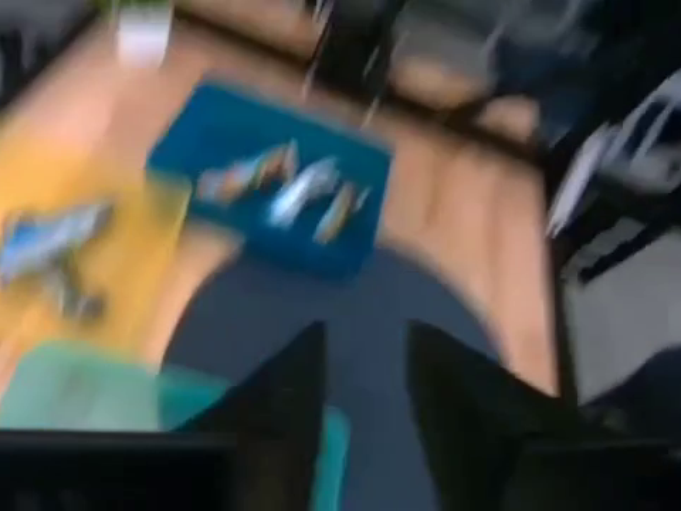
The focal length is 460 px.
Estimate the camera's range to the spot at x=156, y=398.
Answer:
395 mm
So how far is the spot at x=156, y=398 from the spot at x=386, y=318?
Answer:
258 mm
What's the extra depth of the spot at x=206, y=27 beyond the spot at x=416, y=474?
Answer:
251 mm
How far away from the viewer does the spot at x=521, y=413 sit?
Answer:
64 mm
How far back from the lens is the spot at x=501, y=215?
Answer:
698 mm
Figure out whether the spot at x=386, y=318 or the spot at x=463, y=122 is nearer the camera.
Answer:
the spot at x=386, y=318
